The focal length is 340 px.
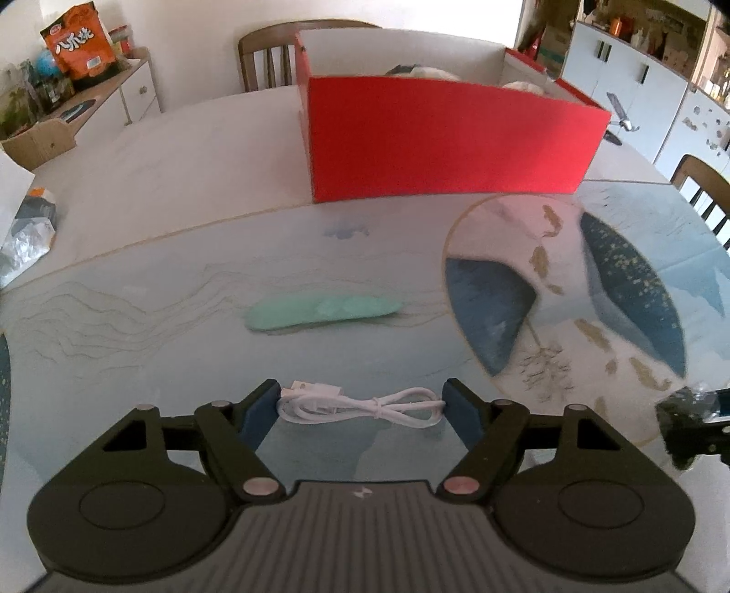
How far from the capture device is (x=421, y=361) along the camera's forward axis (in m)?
0.190

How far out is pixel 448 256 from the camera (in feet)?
0.783

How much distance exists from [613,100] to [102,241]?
76.4cm

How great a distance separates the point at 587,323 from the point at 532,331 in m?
0.053

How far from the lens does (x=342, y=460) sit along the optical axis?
0.511 feet

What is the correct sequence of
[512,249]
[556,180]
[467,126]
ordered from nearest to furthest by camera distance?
[467,126] → [512,249] → [556,180]

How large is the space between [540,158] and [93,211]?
0.445m

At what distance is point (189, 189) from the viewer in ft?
0.909

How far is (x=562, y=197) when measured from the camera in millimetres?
300

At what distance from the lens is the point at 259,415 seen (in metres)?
0.110

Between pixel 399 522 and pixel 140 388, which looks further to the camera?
pixel 140 388

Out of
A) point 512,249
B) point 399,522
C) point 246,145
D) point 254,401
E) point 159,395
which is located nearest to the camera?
point 399,522

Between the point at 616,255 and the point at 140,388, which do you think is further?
the point at 616,255

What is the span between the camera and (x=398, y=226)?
25.4 centimetres

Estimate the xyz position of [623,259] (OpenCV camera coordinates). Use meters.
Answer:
(0.250, -0.043, 0.255)

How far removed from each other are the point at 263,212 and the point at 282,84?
2.990 feet

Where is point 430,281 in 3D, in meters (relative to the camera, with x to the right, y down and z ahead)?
(0.045, -0.015, 0.224)

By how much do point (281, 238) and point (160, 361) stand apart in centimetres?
12.2

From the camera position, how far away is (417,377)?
0.604 ft

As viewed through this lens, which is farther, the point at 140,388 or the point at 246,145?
the point at 246,145

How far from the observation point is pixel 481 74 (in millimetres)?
362

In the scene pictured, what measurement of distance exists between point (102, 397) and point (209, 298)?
0.329ft

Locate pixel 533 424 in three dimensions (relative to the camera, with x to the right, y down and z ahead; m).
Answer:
(0.050, 0.035, 0.086)
